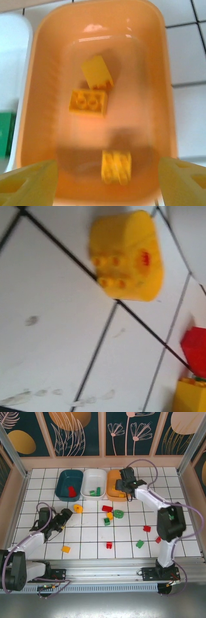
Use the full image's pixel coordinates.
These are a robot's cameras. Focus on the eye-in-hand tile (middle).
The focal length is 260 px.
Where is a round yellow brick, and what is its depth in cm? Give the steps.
Position in the image: (127, 254)
Edges: (118, 214), (133, 300)
Apparent size = √((133 − 118)² + (300 − 214)²) = 87 px
Actual size ≈ 5.9 cm
Depth = focal length × actual size ÷ apparent size = 260 × 5.9 ÷ 87 = 17.6 cm
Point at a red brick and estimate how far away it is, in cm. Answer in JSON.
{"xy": [199, 351], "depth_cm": 29.3}
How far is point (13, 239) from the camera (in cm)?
13.6
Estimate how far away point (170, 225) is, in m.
0.253
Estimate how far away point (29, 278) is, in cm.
14.6
